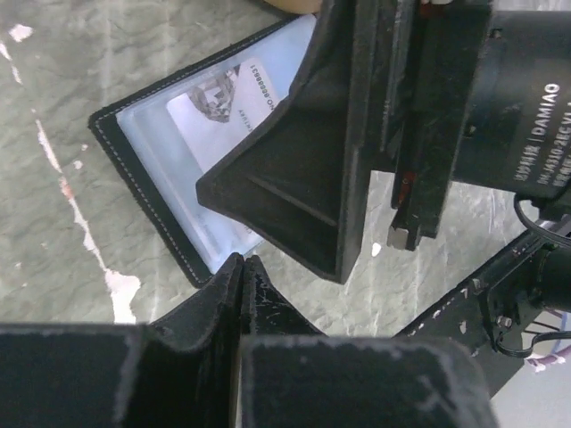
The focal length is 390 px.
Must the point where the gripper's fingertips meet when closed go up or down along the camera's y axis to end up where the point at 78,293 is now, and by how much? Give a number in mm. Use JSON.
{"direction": "down", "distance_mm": 20}

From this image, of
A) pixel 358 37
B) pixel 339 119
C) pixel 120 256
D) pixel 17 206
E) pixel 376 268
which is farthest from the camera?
pixel 376 268

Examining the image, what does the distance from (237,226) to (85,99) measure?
0.319 ft

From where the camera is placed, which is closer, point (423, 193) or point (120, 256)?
point (423, 193)

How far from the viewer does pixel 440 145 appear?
11.3 centimetres

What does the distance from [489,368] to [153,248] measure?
13.40 inches

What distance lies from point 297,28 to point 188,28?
0.07 meters

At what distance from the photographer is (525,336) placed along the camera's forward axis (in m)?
0.40

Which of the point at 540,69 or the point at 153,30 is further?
the point at 153,30

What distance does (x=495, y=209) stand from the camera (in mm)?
370

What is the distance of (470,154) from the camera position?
0.407 feet

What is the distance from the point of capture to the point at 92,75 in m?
0.18

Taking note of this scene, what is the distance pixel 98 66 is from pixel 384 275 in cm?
23.0

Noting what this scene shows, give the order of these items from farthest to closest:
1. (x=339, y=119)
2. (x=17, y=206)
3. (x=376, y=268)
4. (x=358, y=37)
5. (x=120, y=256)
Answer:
(x=376, y=268) → (x=120, y=256) → (x=17, y=206) → (x=339, y=119) → (x=358, y=37)

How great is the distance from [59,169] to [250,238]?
0.332ft

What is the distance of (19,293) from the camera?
164 millimetres

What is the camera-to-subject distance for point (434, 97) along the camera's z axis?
0.349 ft

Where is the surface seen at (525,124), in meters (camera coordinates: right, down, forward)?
(0.068, -0.025, 0.113)

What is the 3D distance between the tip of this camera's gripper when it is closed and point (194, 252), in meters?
0.06

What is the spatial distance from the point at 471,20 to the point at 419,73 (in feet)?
0.05

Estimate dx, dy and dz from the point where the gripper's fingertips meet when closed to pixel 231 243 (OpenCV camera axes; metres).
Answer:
(-0.014, -0.002, 0.059)

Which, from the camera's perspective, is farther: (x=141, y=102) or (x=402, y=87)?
(x=141, y=102)

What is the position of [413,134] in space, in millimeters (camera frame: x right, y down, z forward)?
(39, -24, 119)

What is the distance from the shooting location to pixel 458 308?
344 millimetres

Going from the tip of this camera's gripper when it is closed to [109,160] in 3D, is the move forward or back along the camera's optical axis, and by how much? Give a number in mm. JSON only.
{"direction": "forward", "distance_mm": 33}

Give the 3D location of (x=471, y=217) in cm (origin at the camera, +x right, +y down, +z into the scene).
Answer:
(16.3, 0.3, 34.9)

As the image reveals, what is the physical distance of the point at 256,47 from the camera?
0.21 m
